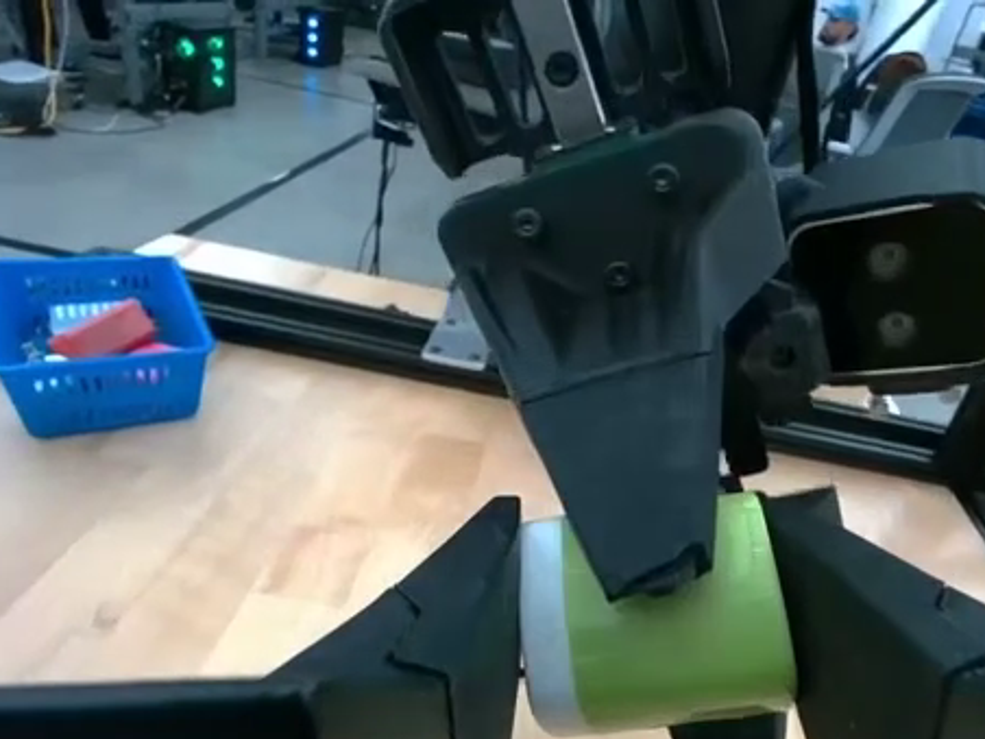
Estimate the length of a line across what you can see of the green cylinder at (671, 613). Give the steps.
Real size ~ 3.3 cm
Endpoints: (522, 632), (784, 599)
Apparent size = sqrt((784 - 522)**2 + (632 - 599)**2) = 264 px
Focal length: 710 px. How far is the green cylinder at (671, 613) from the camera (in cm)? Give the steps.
Distance = focal length * real size / apparent size = 710 * 3.3 / 264 = 8.9 cm
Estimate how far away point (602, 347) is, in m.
0.111
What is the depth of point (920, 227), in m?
0.154
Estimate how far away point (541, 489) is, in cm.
46.7
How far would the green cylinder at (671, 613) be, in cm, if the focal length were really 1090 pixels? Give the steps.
Distance = focal length * real size / apparent size = 1090 * 3.3 / 264 = 13.6 cm
